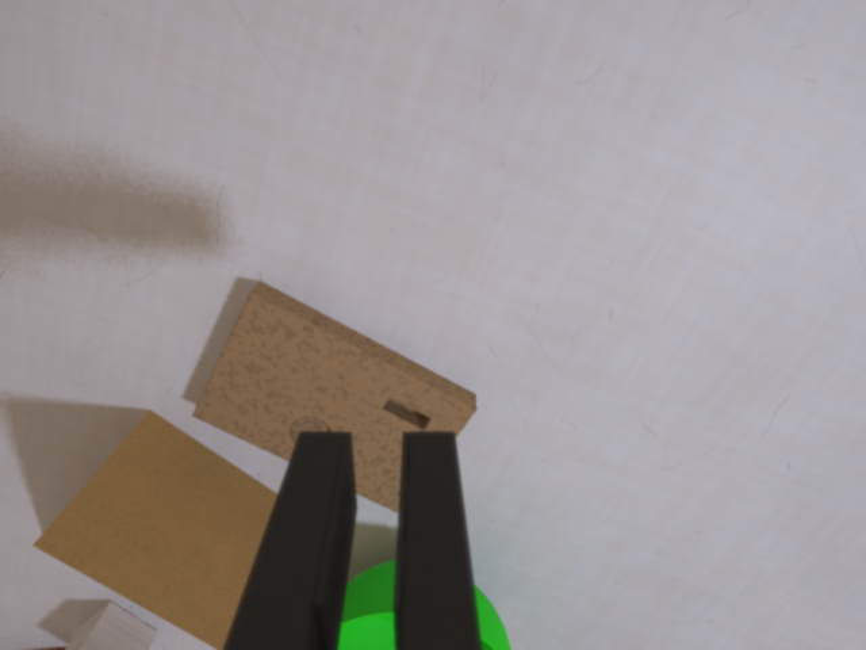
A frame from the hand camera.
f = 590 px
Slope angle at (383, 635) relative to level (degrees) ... 43
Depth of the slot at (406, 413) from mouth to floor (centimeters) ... 0.9
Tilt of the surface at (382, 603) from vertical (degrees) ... 2
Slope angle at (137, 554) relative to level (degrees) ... 90
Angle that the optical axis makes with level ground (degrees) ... 64
